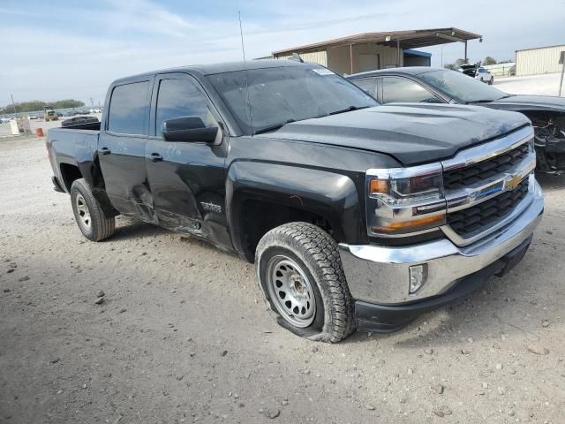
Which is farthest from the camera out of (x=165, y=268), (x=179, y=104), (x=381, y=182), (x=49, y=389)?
(x=165, y=268)

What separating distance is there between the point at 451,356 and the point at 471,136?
1.35 meters

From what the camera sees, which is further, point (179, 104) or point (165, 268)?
point (165, 268)

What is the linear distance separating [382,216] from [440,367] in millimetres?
1012

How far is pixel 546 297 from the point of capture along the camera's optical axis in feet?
11.1

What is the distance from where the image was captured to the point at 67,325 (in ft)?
12.5

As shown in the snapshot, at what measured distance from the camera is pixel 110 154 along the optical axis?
4828mm

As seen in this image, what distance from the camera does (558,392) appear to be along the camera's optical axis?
2480 mm

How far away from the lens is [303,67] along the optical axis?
4.36 metres

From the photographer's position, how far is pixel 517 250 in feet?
10.2

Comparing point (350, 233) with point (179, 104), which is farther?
point (179, 104)

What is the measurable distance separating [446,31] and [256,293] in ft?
84.6

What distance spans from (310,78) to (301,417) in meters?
2.87

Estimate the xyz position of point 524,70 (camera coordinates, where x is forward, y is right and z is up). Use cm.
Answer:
(5794, 2999, 1753)

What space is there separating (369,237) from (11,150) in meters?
21.3

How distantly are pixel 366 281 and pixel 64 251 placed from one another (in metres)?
4.37

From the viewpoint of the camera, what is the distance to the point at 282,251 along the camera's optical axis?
122 inches

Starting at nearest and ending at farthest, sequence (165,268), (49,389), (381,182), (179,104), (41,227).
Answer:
(381,182)
(49,389)
(179,104)
(165,268)
(41,227)

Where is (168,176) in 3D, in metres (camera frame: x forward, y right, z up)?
(4.04, -0.99, 0.31)

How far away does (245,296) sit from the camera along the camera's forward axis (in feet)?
13.1

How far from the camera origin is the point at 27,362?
10.8 feet

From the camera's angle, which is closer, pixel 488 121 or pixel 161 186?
pixel 488 121

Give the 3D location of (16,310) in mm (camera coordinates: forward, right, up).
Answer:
(4160, -2365, -875)
